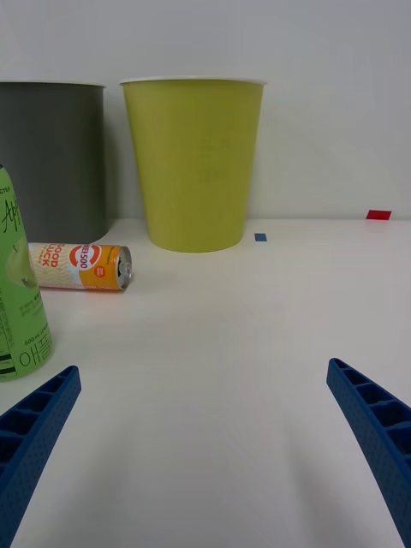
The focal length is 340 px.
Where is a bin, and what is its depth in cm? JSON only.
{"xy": [195, 163], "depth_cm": 44.3}
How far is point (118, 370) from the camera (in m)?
0.28
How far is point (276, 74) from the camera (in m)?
0.54
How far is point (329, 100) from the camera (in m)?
0.56
